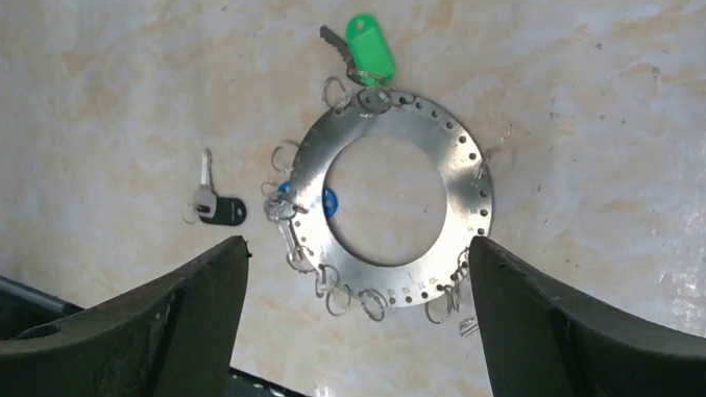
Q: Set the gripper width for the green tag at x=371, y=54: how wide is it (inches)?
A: I'd put it at 0.9 in.
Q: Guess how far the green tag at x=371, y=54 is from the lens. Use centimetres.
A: Close to 28.4 cm.
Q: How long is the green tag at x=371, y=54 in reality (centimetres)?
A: My estimate is 4.9 cm.
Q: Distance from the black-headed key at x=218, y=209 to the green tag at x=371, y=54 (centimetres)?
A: Estimated: 17.3 cm.
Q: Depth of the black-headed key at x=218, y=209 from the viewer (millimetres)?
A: It's 354 mm away.
